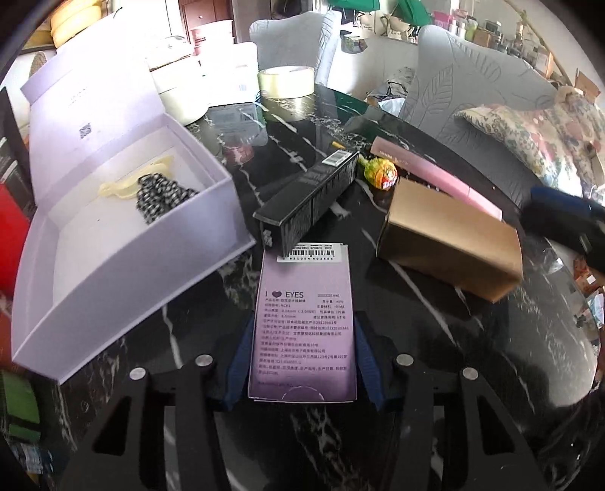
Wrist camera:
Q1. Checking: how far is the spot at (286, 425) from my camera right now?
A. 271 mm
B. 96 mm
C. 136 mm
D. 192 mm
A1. B

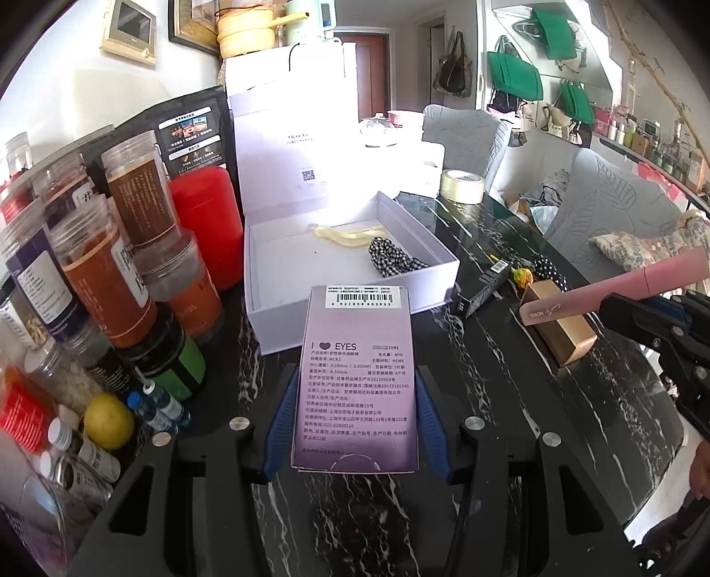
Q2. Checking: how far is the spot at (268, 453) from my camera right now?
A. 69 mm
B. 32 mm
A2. A

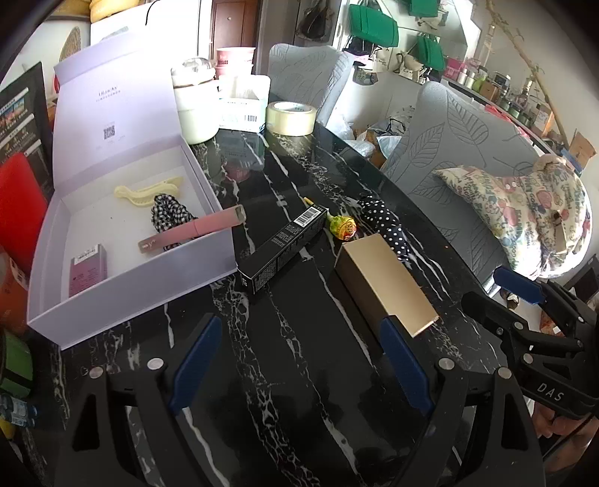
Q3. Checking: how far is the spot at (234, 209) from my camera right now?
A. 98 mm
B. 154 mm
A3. B

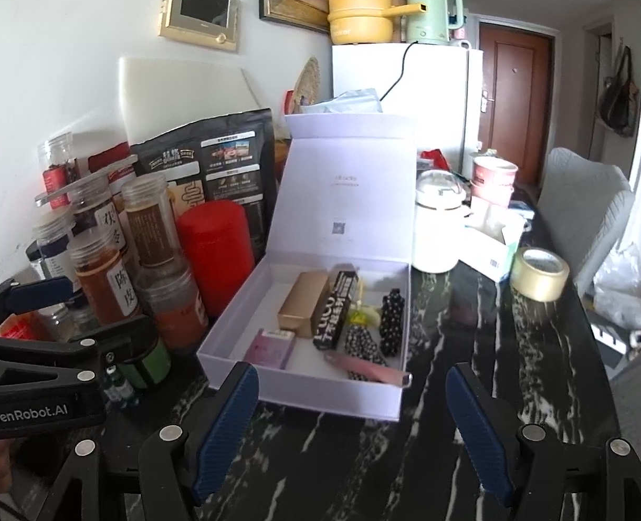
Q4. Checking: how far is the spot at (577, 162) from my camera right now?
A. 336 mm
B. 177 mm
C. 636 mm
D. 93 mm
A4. C

